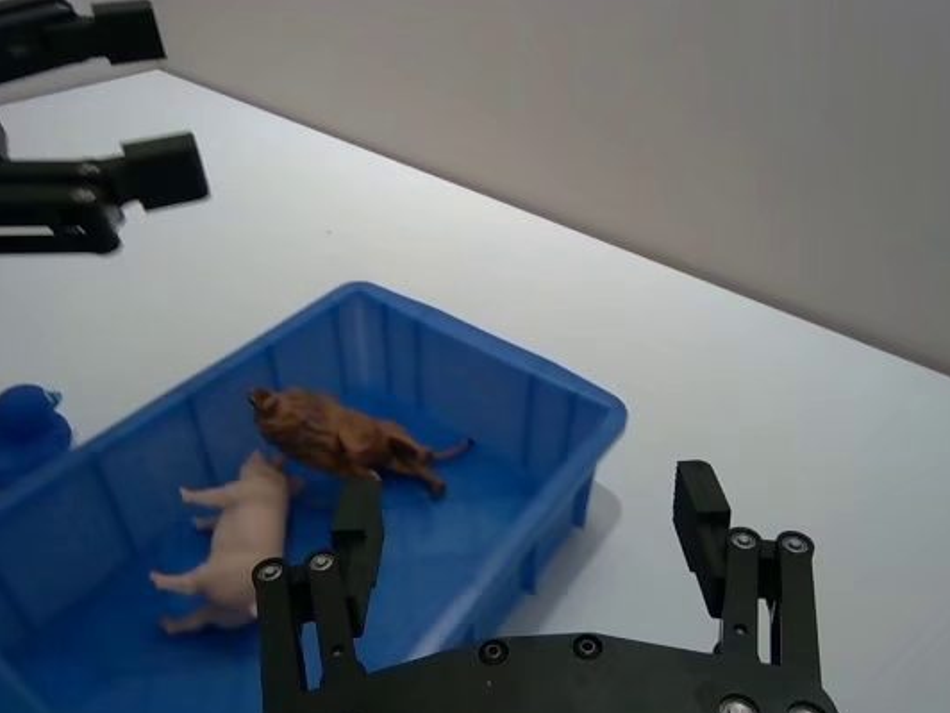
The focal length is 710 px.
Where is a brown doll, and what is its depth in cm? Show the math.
Pixel: (341, 436)
Opposite edges: (341, 475), (362, 413)
Span in pixels = √((362 − 341)² + (475 − 413)²) = 65 px
Real span ≈ 3.2 cm
Distance = focal length × real span / span in pixels = 710 × 3.2 / 65 = 35.0 cm
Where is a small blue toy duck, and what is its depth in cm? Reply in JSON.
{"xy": [11, 433], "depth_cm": 35.2}
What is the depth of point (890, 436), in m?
0.427
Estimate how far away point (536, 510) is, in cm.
28.2
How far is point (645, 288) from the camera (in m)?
0.543
